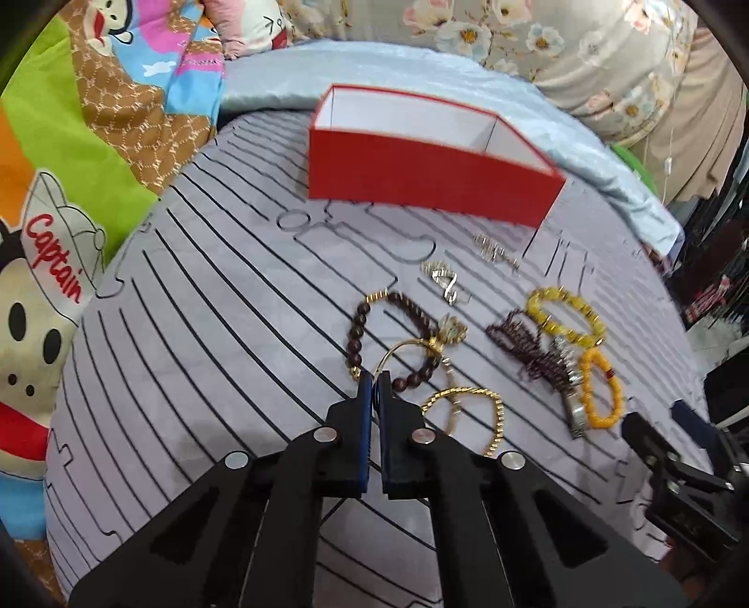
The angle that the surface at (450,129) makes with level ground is 85 degrees.
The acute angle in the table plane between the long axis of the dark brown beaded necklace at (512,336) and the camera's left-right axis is 49 degrees.
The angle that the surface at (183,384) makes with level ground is 0 degrees.
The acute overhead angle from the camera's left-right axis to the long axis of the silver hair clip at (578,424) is 82 degrees.
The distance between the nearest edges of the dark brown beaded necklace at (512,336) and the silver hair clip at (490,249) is 2 in.
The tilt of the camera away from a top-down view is 35 degrees.
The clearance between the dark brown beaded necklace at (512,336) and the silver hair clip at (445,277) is 1 in.
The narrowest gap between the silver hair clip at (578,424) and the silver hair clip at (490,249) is 3 in.
